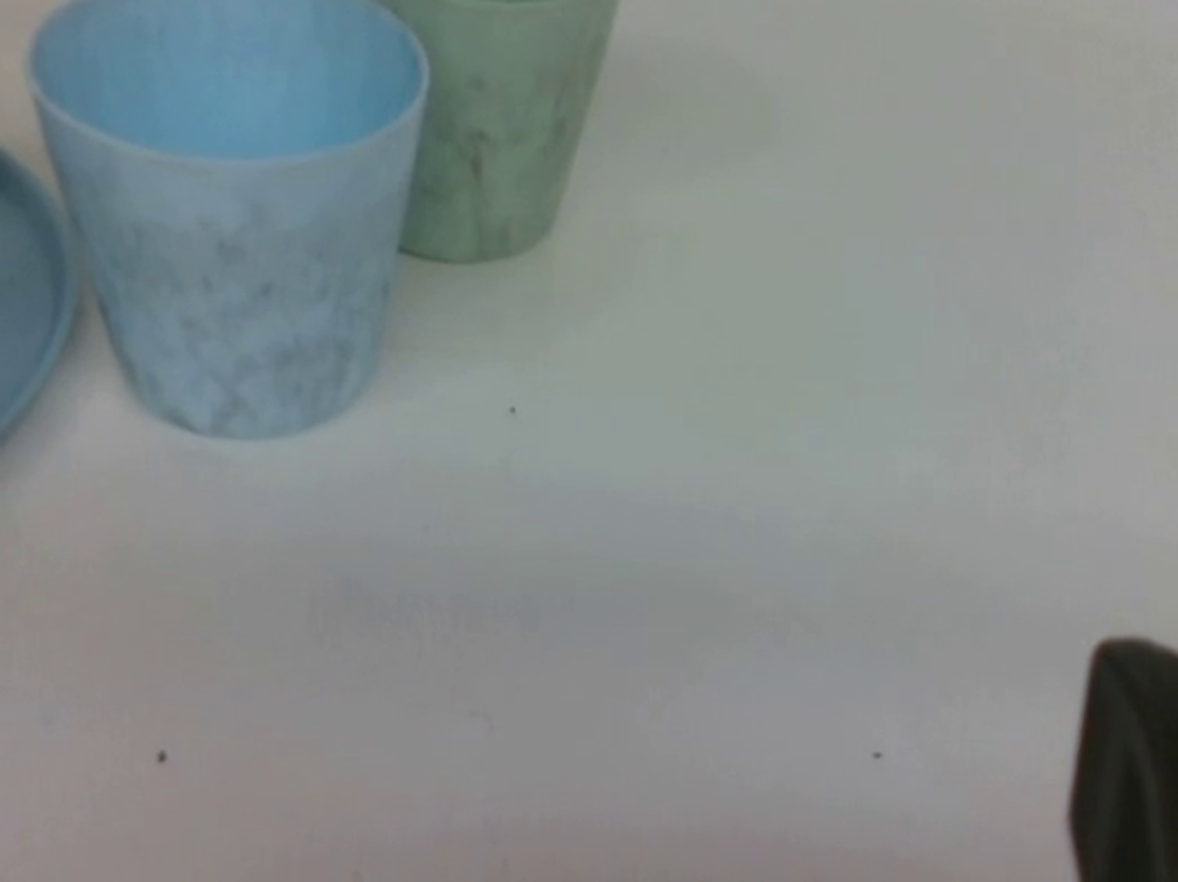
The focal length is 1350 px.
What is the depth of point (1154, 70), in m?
0.55
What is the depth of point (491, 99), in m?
0.34
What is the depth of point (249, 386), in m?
0.29
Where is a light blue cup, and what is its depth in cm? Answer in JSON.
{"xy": [231, 110], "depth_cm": 30.5}
